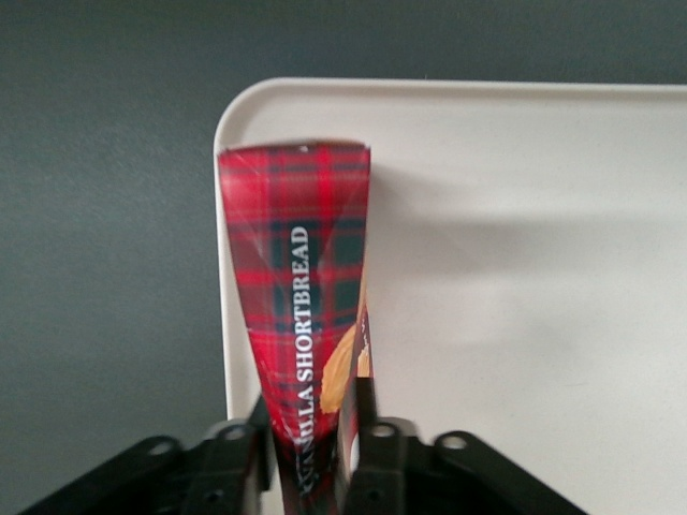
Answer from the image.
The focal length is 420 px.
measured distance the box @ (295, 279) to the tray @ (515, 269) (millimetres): 159
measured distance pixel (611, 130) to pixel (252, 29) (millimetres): 187
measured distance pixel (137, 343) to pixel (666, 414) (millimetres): 301
